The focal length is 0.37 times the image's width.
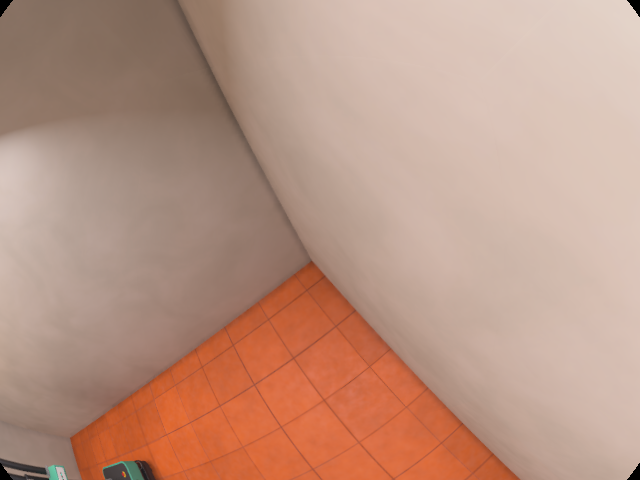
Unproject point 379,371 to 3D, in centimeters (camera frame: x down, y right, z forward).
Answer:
(68.2, 30.9, 106.2)

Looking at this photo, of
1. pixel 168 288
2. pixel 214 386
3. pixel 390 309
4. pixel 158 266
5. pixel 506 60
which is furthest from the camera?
pixel 214 386

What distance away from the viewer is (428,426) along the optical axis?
2.697 ft

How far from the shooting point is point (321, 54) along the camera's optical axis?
0.19 m

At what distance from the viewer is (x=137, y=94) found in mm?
459

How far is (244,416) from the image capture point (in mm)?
1048

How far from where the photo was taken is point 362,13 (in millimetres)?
118

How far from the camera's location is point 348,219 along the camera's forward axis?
46.3 centimetres

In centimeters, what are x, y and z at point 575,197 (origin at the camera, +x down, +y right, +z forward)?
(-2.6, 15.4, 7.9)

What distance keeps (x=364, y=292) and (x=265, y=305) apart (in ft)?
2.82

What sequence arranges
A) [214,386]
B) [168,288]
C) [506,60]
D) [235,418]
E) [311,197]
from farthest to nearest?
[214,386] → [235,418] → [168,288] → [311,197] → [506,60]

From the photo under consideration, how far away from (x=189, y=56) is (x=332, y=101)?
627 mm

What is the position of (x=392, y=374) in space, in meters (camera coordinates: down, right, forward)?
(0.693, 0.373, 1.035)

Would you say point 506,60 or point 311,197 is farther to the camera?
point 311,197

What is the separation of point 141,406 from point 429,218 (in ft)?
7.31

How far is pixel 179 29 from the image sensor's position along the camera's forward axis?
1.327 feet

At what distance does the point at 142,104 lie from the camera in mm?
490

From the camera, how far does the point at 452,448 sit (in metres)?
0.71

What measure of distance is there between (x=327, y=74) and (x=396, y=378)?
4.136 ft

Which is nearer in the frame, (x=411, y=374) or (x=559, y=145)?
(x=559, y=145)

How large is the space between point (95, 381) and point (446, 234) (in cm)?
211.0

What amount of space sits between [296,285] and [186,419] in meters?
1.24

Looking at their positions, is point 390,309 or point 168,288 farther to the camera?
point 168,288
